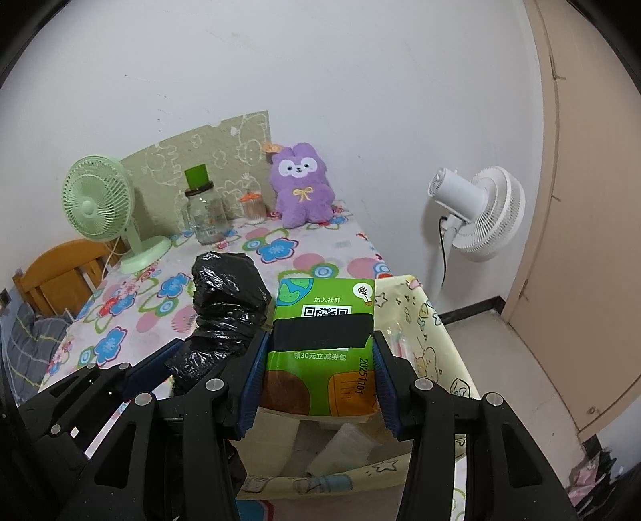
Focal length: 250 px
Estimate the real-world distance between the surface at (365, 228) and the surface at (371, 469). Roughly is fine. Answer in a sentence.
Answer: I'd say 71 centimeters.
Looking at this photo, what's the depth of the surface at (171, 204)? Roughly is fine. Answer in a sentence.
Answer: It's about 61 centimeters away.
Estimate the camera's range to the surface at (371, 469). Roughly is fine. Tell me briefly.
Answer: About 9 centimeters.
